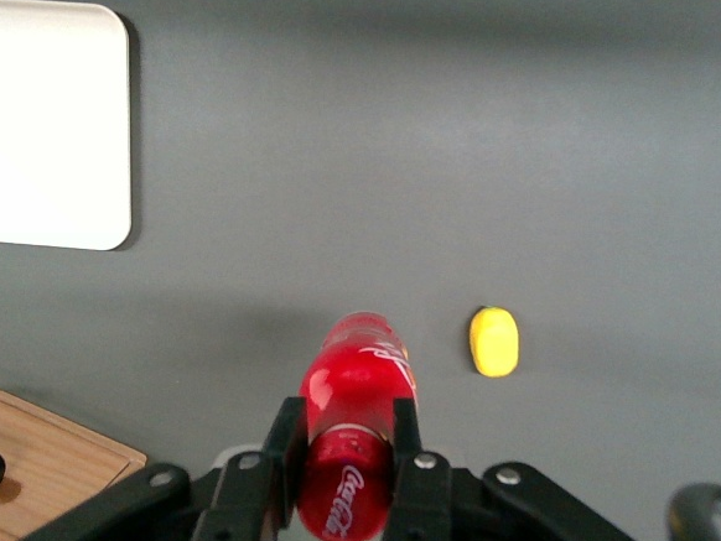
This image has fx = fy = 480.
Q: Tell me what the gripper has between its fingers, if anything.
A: The gripper has a red Coca-Cola bottle between its fingers.
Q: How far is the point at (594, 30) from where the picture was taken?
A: 0.487 metres
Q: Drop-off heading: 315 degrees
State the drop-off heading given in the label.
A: The drop-off heading is 315 degrees.
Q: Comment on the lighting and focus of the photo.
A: Soft, slightly dim lighting; fairly clear focus.
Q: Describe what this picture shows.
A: A black gripper has a red Coca-Cola bottle between its fingers over a grey surface, with a small yellow object, part of a white tray-like item and part of a wooden object also in view.
